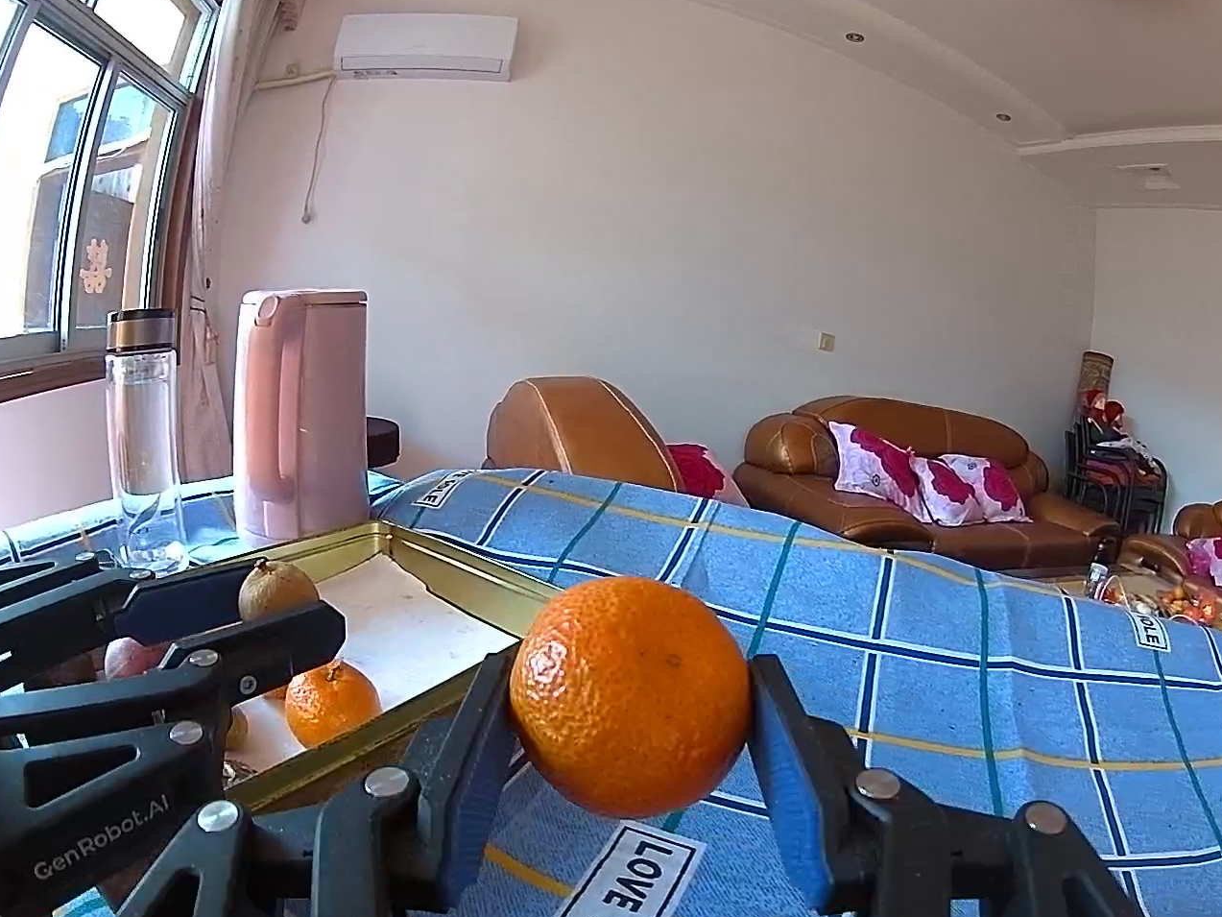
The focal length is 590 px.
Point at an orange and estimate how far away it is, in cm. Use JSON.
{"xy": [628, 685], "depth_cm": 9.5}
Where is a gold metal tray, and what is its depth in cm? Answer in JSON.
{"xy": [494, 593], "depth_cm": 36.5}
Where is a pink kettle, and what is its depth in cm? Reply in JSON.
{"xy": [297, 429], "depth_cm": 42.8}
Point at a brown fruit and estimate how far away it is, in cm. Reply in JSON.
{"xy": [275, 585], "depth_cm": 14.5}
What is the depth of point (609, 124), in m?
2.242
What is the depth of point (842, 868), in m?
0.062
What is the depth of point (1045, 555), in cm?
228.0
